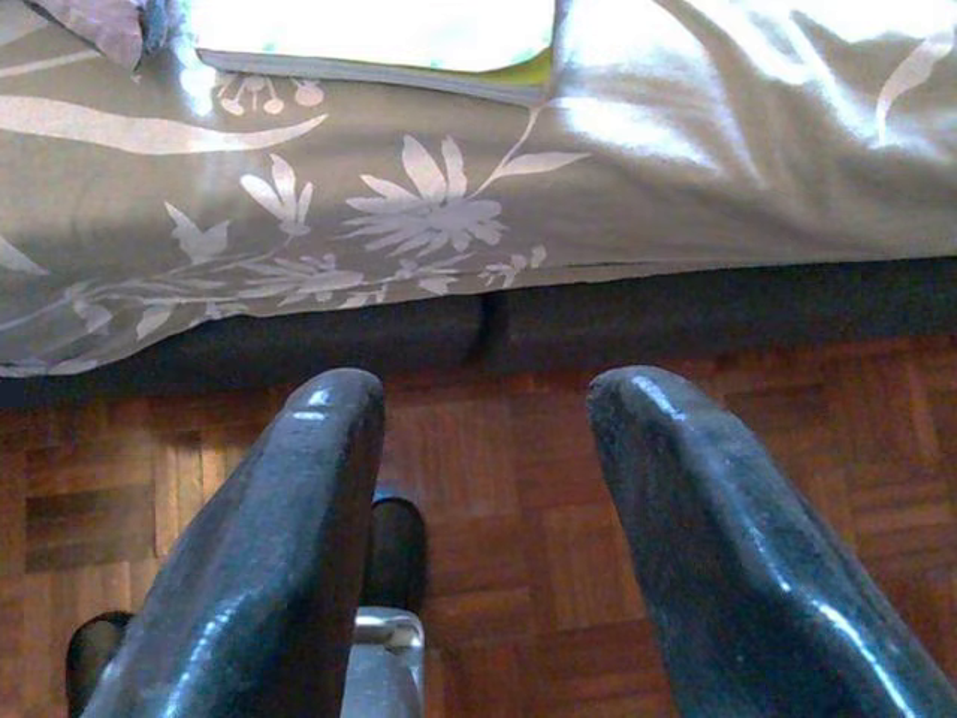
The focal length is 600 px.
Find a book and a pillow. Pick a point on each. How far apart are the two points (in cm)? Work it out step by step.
Book: at (486, 48), depth ≈ 25.1 cm
Pillow: at (127, 29), depth ≈ 22.9 cm
Difference in the image plane ≈ 13.8 cm
Depth difference = 25.1 - 22.9 = 2.2 cm
Straight-line distance = √(difference in the image plane² + depth difference²) = √(13.8² + 2.2²) = 14.0 cm
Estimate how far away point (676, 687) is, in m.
0.075
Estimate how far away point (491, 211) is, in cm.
31.8
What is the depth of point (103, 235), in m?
0.277
